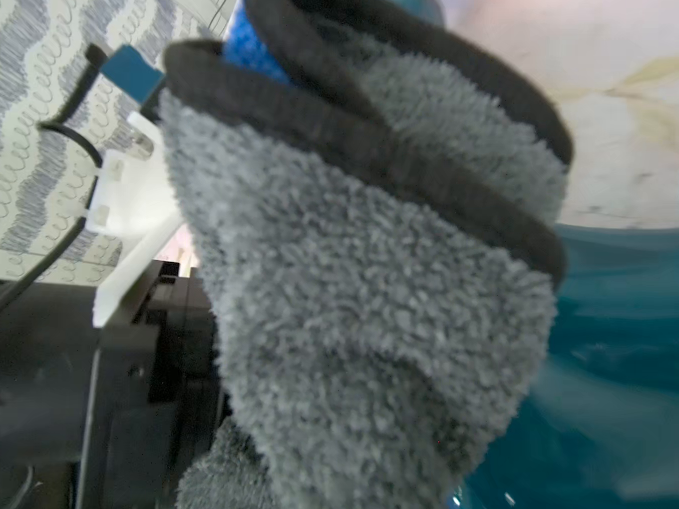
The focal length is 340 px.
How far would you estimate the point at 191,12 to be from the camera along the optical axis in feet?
1.554

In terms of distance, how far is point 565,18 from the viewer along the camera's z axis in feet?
0.586

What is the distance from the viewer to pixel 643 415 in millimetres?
122

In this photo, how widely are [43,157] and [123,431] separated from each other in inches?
18.96

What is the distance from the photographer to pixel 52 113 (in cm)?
42.6

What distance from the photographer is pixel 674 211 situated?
134 mm

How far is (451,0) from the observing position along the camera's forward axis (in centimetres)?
23.1

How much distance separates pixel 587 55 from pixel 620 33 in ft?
0.051

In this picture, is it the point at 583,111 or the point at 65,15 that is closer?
the point at 583,111

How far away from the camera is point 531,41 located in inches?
7.43

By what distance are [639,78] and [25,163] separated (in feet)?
1.913

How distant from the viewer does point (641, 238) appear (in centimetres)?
13.7

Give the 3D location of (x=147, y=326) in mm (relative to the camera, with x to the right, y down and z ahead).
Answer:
(-51, 18, 95)

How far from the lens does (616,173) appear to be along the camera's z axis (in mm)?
150

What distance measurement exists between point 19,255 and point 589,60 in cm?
61.6

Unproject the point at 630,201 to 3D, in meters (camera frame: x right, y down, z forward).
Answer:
(0.134, -0.023, 0.145)

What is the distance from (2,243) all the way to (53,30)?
0.243 metres

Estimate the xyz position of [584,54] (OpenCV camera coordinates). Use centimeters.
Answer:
(13.1, -9.9, 16.9)
